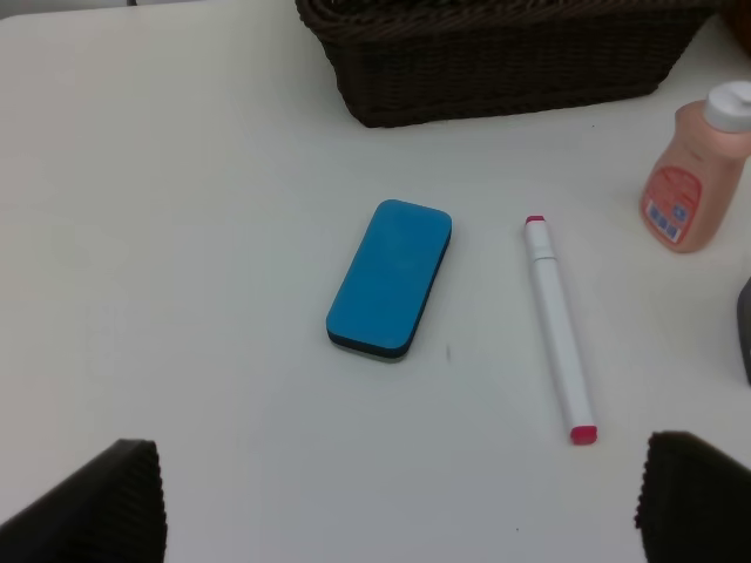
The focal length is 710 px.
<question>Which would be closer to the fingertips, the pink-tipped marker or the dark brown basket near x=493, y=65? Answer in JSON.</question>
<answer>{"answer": "pink-tipped marker"}</answer>
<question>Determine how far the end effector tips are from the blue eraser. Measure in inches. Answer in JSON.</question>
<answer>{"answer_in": 11.5}</answer>
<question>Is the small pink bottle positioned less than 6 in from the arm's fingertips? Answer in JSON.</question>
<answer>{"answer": false}</answer>
